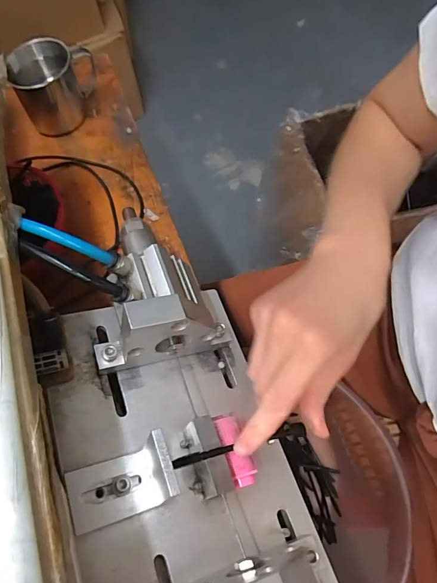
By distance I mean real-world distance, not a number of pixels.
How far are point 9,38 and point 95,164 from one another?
110.5 centimetres

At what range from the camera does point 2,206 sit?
23.8cm

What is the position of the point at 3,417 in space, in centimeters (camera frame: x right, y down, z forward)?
(-10.1, 5.9, 16.7)

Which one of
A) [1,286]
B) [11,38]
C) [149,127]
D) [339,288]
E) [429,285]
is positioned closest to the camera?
[1,286]

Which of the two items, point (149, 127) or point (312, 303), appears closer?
point (312, 303)

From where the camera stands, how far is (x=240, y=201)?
1.360m

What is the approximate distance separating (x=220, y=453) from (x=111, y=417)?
8.2cm

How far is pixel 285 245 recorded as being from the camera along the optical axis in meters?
0.829

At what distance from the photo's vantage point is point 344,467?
0.539 m

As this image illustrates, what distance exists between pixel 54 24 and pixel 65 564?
1.506 metres

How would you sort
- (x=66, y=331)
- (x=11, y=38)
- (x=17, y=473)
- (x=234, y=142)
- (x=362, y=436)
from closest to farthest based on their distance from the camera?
(x=17, y=473) → (x=66, y=331) → (x=362, y=436) → (x=11, y=38) → (x=234, y=142)

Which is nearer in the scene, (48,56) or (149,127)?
(48,56)

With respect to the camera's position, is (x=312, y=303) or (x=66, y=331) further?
(x=66, y=331)

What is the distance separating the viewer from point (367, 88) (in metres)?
2.016

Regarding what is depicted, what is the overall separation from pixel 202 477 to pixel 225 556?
50 mm

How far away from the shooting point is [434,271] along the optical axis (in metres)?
0.412

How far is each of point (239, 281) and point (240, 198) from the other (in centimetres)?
86.0

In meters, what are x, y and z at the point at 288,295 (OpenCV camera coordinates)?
(0.041, 0.004, 0.243)

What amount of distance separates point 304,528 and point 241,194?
47.99 inches

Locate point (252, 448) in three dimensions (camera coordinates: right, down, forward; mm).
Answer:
(20, 96, 232)

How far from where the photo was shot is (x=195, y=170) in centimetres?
142.8

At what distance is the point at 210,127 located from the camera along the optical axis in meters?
1.718

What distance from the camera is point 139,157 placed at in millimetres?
447
